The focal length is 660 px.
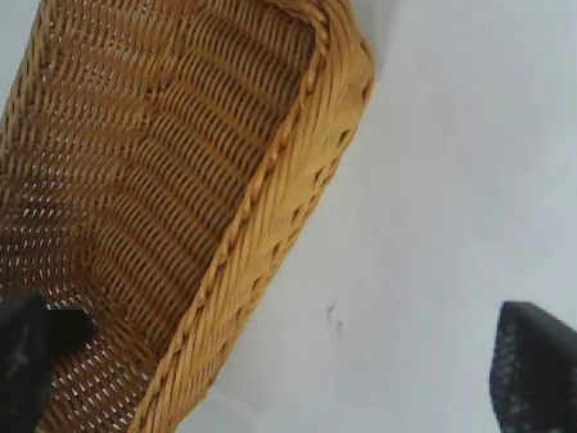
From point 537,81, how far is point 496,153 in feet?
0.111

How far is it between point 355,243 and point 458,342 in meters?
0.064

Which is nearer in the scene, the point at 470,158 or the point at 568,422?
the point at 568,422

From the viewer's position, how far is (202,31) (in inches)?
14.22

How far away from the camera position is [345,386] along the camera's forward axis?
331mm

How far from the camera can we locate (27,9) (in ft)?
1.533

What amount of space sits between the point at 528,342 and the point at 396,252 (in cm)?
20.2

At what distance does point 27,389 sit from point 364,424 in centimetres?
23.7

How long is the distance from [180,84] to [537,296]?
0.217 metres

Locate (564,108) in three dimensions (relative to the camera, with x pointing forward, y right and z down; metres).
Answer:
(0.273, 0.112, -0.044)

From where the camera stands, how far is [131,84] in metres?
0.378

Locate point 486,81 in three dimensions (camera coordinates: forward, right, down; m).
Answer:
(0.289, 0.086, -0.059)

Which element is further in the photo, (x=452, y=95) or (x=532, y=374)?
(x=452, y=95)

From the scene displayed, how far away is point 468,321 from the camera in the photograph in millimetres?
296

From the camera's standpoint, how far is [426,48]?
0.304 m

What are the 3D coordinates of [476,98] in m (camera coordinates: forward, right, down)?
(0.291, 0.082, -0.052)

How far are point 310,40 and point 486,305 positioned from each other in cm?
14.6

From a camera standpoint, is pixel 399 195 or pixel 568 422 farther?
pixel 399 195

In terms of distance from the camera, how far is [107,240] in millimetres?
420

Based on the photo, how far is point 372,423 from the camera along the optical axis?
323 millimetres

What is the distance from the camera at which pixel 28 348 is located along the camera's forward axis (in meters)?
0.113
